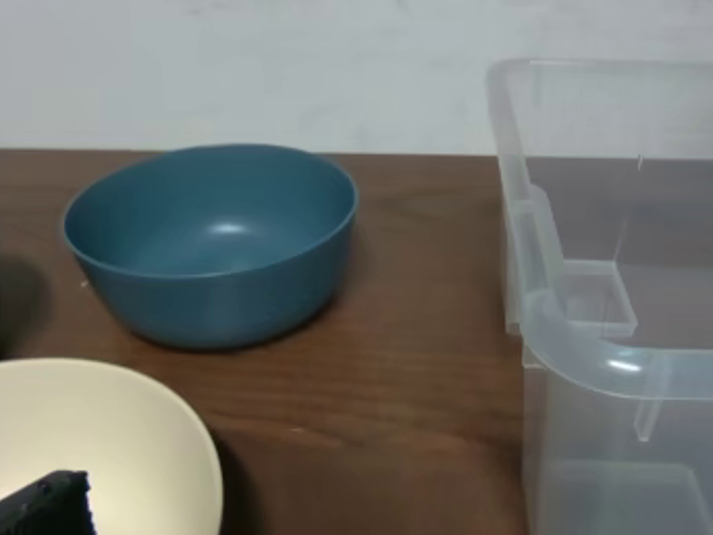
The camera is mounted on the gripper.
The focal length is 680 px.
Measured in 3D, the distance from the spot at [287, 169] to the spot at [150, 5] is 222 millimetres.
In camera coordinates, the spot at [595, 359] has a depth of 168 millimetres.
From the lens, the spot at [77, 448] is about 281 millimetres away.
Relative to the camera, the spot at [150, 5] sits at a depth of 566 millimetres.
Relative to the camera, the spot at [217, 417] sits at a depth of 339 millimetres.
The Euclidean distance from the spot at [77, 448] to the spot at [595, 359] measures 213 millimetres.
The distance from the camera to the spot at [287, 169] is 459 millimetres.
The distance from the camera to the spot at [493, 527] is 277 millimetres.
